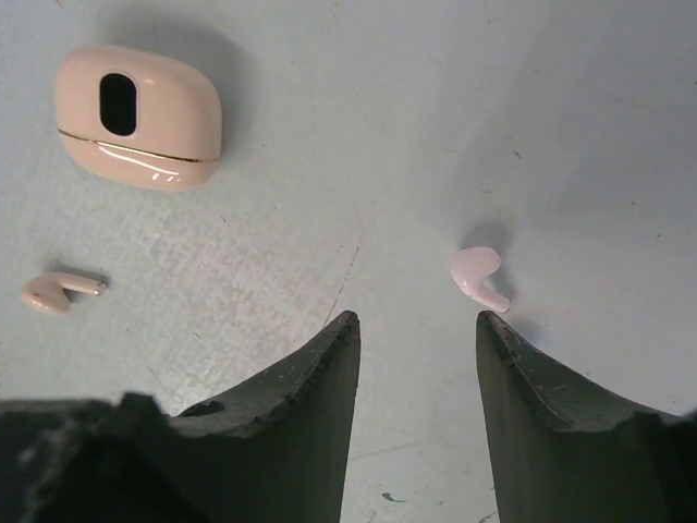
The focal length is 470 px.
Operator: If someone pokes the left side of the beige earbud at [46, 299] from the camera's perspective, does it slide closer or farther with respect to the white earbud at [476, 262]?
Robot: closer
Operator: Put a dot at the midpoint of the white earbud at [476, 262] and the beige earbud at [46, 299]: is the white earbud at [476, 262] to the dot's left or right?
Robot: right
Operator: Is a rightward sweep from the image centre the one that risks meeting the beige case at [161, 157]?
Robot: no
